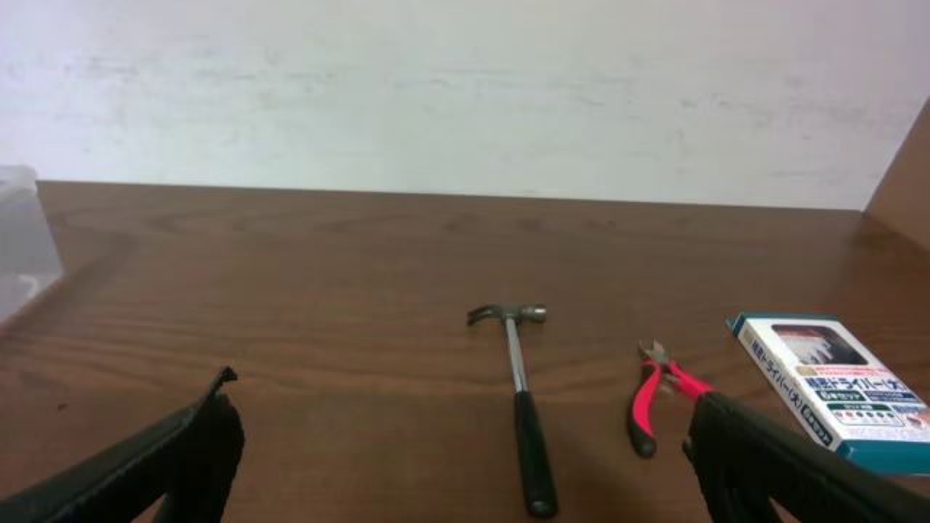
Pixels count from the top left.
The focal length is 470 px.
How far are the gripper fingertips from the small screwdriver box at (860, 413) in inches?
The gap is 12.9 inches.

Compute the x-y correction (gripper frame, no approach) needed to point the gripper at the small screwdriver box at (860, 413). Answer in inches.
You'd move 9.9 inches right and 5.5 inches down.

